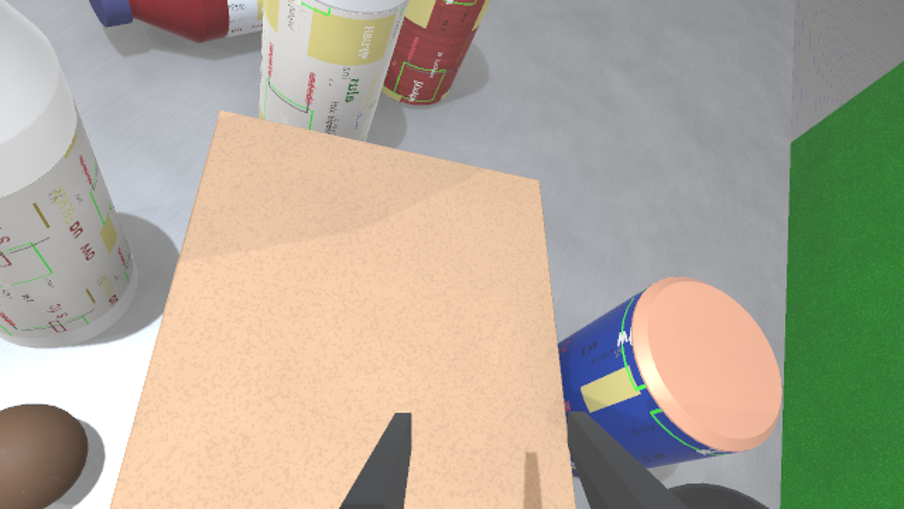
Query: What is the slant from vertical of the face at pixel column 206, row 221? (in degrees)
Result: 90
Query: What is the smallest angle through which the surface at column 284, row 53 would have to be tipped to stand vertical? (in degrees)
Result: 0
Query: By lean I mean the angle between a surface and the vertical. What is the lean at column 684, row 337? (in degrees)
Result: 90
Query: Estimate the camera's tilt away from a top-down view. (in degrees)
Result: 35
